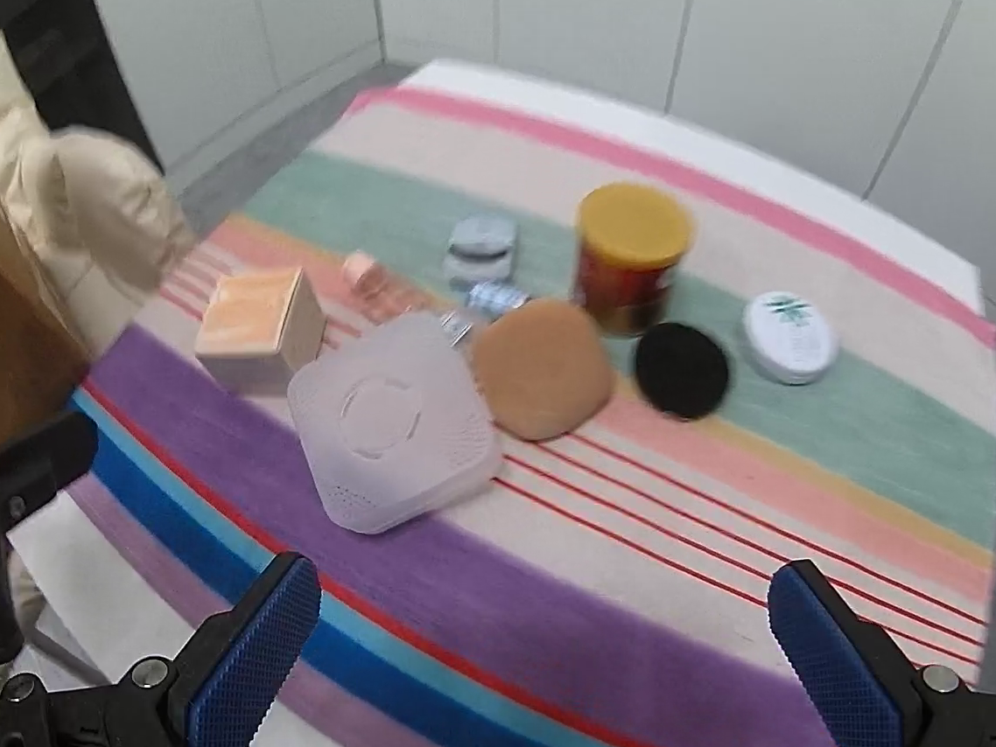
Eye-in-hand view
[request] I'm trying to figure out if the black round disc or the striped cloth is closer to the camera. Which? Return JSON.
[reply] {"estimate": "striped cloth"}
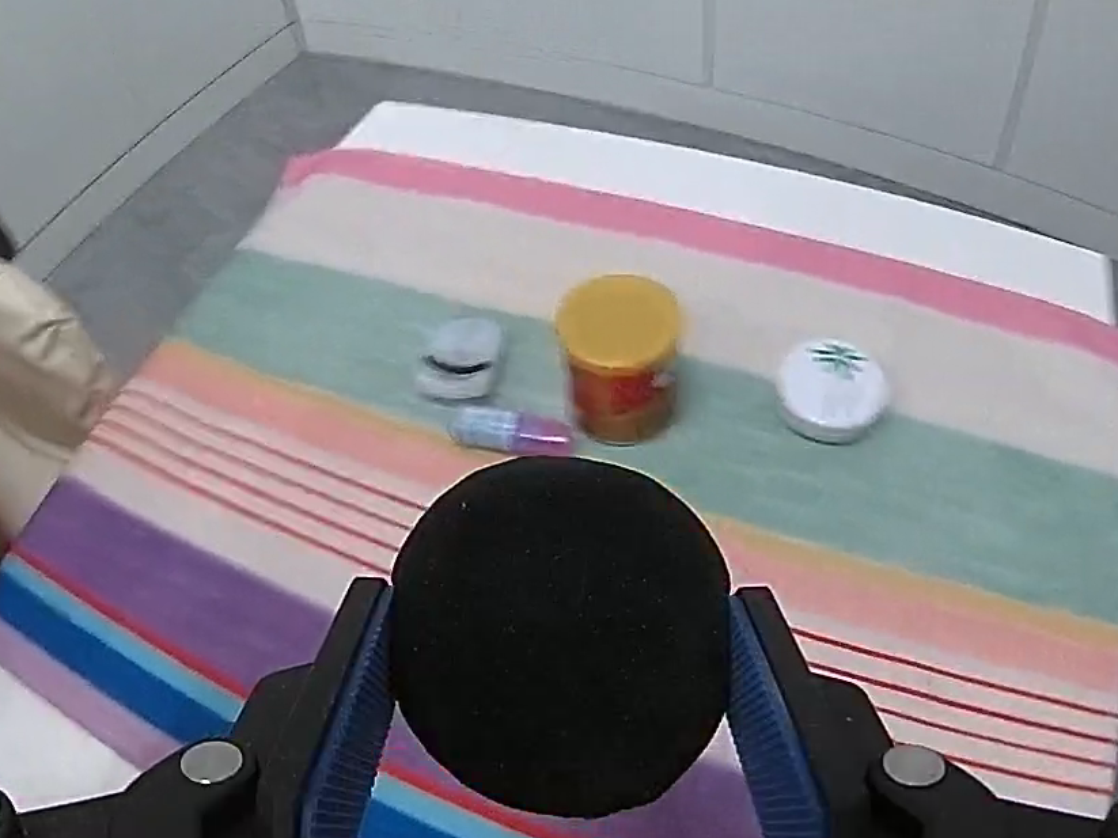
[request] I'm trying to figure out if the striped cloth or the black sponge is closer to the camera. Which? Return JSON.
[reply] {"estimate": "black sponge"}
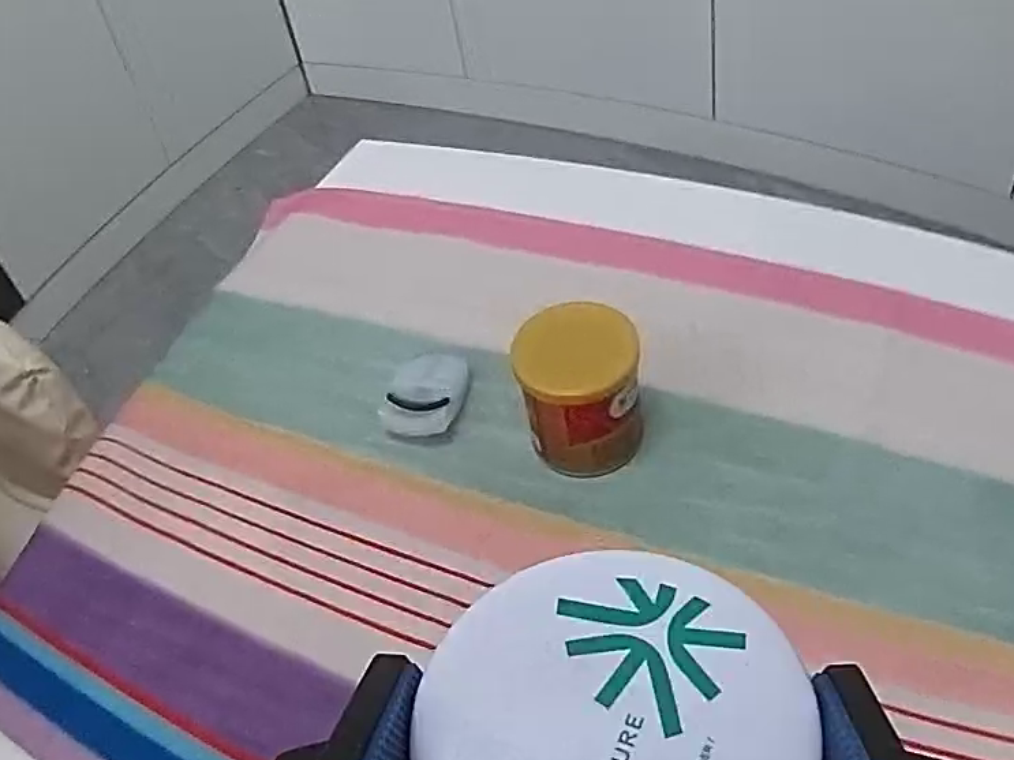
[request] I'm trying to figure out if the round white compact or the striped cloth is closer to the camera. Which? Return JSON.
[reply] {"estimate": "round white compact"}
